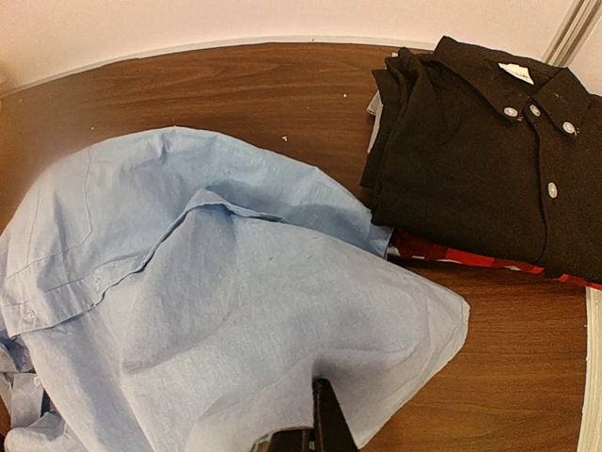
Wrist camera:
Depth estimate for the surface at [545, 88], please. In cm, please. Roughly is fine.
=> 22 centimeters
Estimate depth: the surface at [129, 234]. In cm, please. Roughly is fine.
=> 25 centimeters
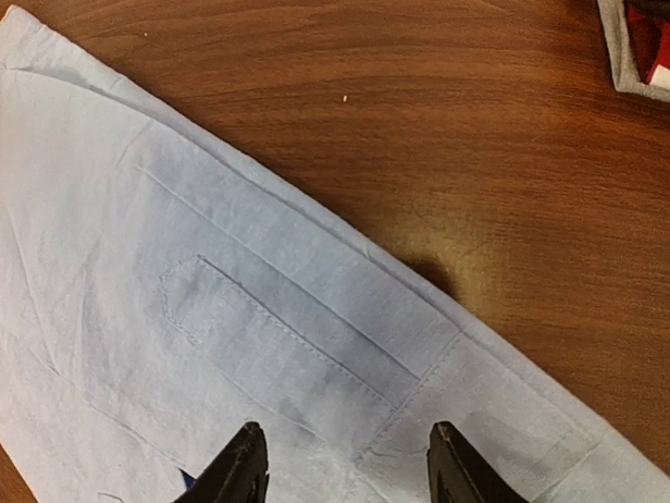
Depth estimate for the surface at [464, 296], please. In cm, please. Roughly is fine.
=> 13 centimeters
Estimate depth: the surface at [598, 150]. In cm, please. Roughly is fine.
=> 12 centimeters
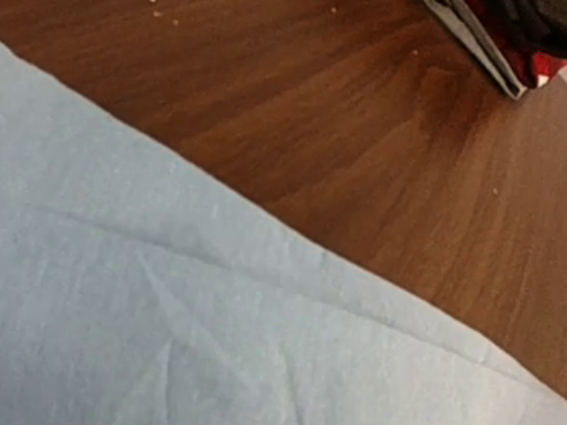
Depth estimate for the surface at [277, 72], please. In cm, please. Roughly is fine.
=> 21 centimeters
Estimate depth: the surface at [92, 337]. In cm, please. Roughly is fine.
=> 11 centimeters
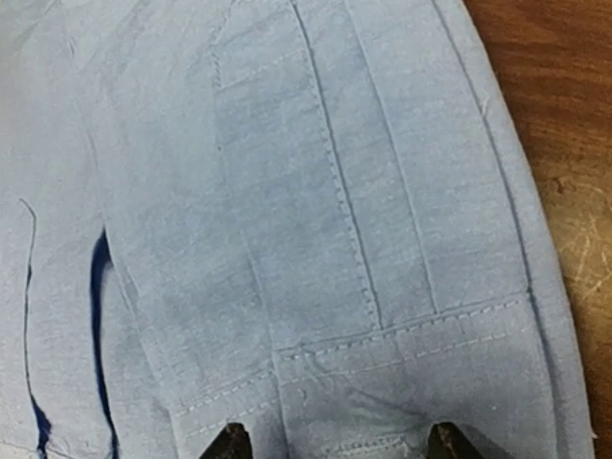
Depth estimate for the surface at [503, 26], please. In cm, please. Roughly is fine.
=> 10 centimeters
Estimate depth: the surface at [199, 130]. In cm, please. Roughly is fine.
=> 13 centimeters
